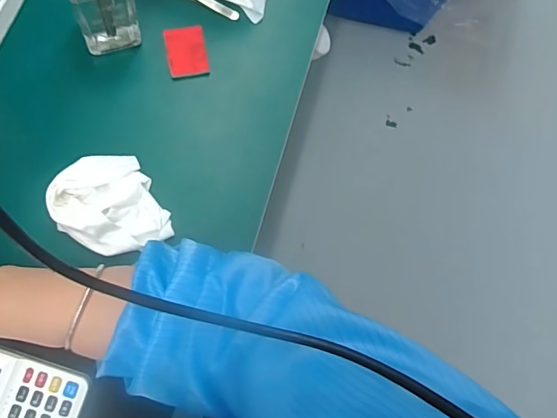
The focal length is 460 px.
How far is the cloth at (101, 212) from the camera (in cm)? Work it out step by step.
Edge pixels: (48, 212), (170, 213)
True span ≈ 10.7 cm
Span in pixels = √((170 − 48)² + (213 − 212)²) = 122 px
Distance = focal length × true span / span in pixels = 460 × 10.7 / 122 = 40.3 cm
